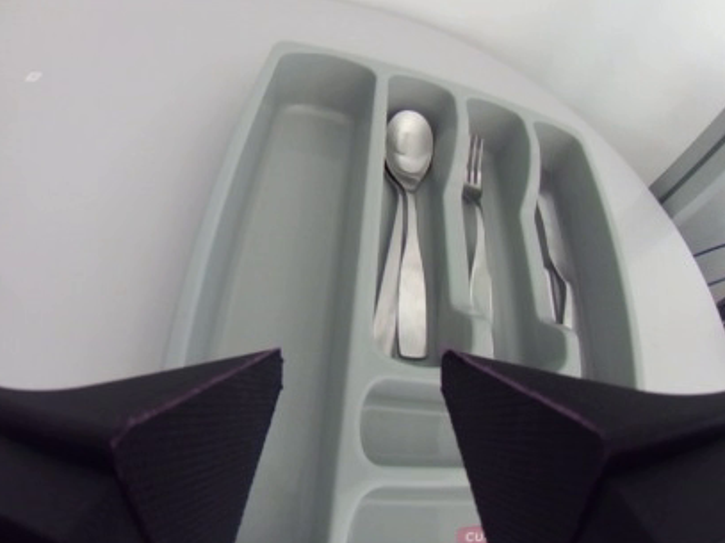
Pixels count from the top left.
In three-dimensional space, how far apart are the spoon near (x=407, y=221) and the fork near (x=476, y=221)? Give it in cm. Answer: 6.0cm
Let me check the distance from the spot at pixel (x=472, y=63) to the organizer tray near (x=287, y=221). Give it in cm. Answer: 35.3cm
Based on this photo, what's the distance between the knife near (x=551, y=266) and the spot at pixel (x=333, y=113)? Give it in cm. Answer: 21.8cm
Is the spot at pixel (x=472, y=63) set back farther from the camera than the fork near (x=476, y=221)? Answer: yes
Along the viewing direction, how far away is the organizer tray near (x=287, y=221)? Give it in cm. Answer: 26.5cm
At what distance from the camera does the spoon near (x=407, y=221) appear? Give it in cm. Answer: 27.9cm
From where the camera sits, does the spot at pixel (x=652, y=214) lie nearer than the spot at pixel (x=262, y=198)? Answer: no
